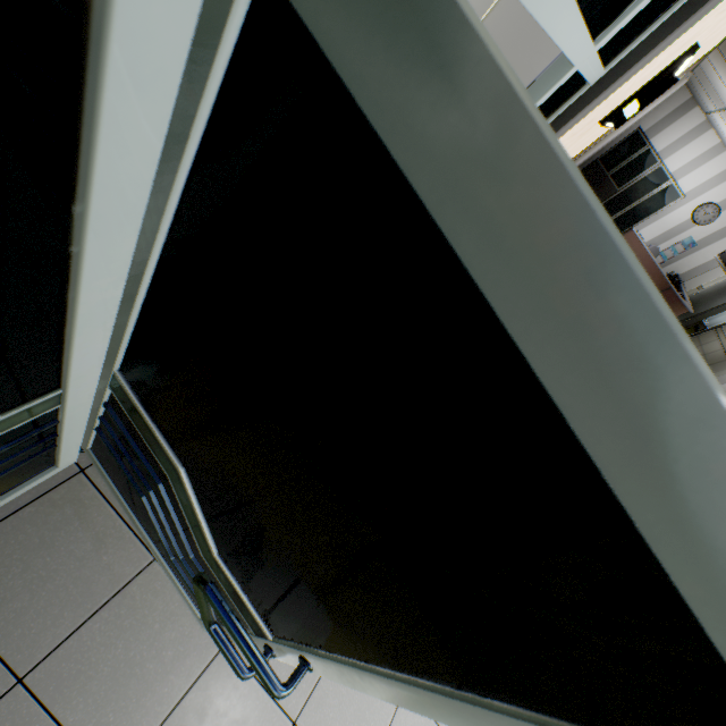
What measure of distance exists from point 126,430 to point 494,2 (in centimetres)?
264

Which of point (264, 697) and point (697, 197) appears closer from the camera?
point (264, 697)

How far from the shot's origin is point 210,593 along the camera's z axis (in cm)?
87

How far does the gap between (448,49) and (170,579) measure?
6.50ft

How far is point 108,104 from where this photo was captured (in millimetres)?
326

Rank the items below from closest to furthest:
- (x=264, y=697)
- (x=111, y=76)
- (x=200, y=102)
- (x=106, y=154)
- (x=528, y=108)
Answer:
(x=528, y=108)
(x=111, y=76)
(x=106, y=154)
(x=200, y=102)
(x=264, y=697)

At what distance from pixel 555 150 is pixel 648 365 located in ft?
0.52

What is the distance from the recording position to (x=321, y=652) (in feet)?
2.87

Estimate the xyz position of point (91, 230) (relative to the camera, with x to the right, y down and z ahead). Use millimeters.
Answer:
(-335, -163, 447)

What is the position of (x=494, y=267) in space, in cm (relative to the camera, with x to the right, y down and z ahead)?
(10, -8, 29)

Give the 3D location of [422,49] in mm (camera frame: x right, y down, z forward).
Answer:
(42, -223, 258)

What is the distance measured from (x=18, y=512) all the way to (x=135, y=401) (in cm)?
101

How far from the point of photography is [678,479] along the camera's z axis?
0.88 ft

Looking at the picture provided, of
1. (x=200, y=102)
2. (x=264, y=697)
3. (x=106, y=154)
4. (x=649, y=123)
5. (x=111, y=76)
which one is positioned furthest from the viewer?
(x=649, y=123)

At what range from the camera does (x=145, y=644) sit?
4.85 ft

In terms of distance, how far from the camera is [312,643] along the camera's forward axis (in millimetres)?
906

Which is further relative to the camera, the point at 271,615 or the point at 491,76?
the point at 271,615

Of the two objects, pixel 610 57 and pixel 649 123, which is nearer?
pixel 610 57

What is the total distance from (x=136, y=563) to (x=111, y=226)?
1.65 metres

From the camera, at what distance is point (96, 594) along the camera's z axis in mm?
1451

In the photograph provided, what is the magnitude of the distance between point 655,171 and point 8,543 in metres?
13.5

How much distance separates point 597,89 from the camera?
1.82m

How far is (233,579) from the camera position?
106 centimetres
